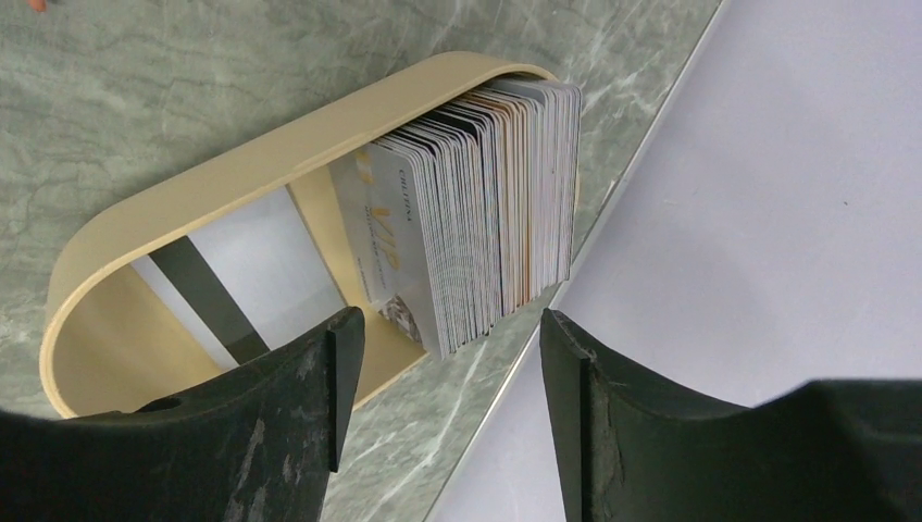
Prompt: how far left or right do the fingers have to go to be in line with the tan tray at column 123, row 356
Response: 11.4 centimeters to the left

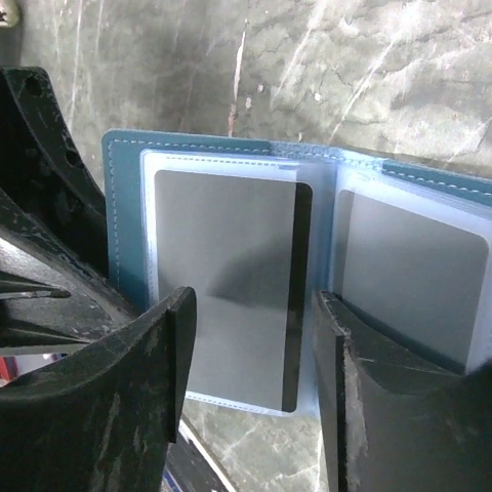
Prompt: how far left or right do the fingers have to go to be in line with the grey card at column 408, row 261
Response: 4.2 centimeters to the right

